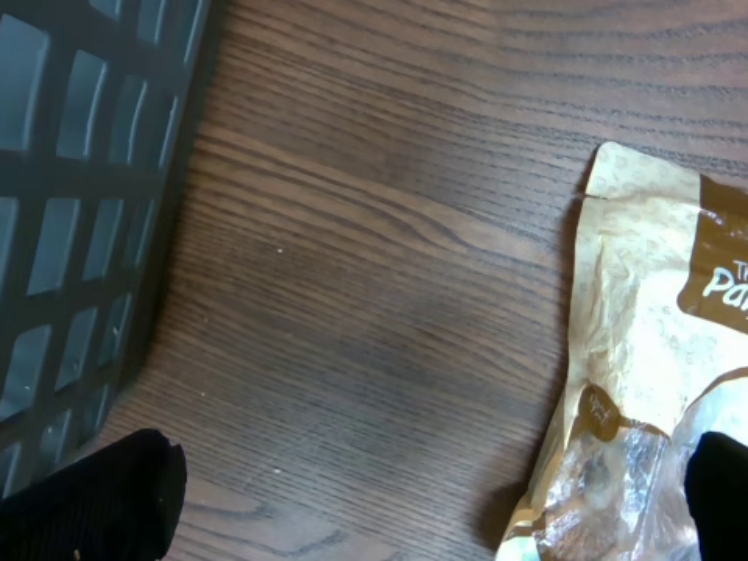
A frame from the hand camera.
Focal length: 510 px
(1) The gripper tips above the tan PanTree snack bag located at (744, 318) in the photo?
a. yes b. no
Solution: b
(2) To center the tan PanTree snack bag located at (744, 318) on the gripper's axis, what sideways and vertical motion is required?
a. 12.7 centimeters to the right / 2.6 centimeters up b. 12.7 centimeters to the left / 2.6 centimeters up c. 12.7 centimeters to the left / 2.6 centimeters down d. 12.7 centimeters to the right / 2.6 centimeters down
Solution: d
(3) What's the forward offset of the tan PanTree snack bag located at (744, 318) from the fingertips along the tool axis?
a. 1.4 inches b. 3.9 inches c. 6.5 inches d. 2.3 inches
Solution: b
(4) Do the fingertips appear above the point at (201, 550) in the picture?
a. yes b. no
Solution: a
